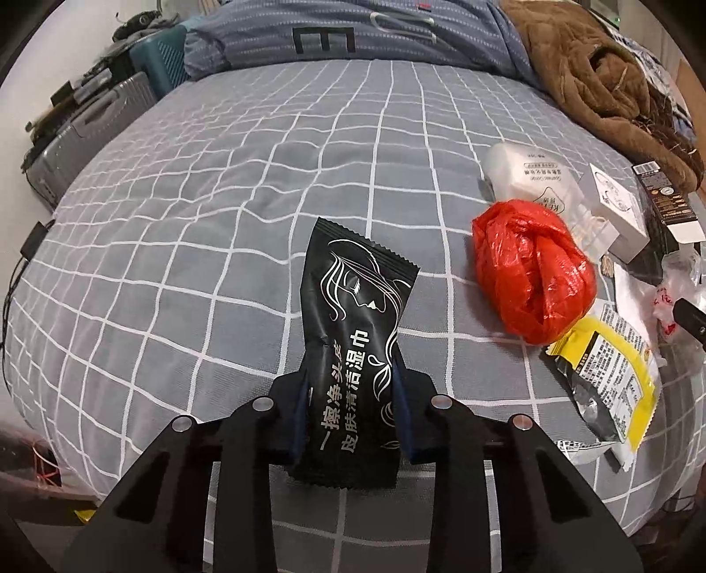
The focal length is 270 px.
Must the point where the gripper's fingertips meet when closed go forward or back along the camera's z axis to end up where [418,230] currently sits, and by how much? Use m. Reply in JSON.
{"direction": "forward", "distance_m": 0.041}

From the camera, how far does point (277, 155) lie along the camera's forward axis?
0.229 m

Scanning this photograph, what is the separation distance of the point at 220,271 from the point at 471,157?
242 millimetres

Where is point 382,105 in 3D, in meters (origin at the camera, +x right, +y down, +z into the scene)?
(0.042, -0.244, 0.297)

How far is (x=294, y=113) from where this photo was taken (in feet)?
0.958

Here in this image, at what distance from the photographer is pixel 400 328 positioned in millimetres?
137

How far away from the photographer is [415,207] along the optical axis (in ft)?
0.598

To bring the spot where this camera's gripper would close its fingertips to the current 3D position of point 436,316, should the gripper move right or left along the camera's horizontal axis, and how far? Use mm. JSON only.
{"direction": "right", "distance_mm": 46}

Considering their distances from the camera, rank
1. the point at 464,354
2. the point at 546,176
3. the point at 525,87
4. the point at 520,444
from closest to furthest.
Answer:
the point at 520,444 → the point at 464,354 → the point at 546,176 → the point at 525,87

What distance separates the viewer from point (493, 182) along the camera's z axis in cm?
17.3

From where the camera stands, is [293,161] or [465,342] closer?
[465,342]

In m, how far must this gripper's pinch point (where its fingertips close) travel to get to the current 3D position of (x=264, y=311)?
0.054

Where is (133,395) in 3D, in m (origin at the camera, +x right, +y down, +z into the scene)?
(-0.136, 0.066, 0.119)

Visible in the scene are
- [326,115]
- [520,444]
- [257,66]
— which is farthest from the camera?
[257,66]

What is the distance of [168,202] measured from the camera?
21.6 cm

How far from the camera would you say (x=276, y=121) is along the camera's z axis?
27.7cm

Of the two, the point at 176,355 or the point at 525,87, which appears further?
the point at 525,87

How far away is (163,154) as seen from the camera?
0.903 feet

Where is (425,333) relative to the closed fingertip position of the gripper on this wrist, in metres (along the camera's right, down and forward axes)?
(0.039, -0.012, 0.006)

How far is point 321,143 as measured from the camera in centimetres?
23.8

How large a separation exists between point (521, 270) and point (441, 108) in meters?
0.309

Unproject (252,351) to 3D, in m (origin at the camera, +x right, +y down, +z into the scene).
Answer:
(-0.051, 0.032, 0.132)

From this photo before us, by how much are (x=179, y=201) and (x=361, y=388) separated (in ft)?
0.788

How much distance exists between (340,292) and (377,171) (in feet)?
0.464

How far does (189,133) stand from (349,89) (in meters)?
0.257

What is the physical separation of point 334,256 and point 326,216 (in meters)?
0.075

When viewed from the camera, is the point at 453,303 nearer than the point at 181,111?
Yes
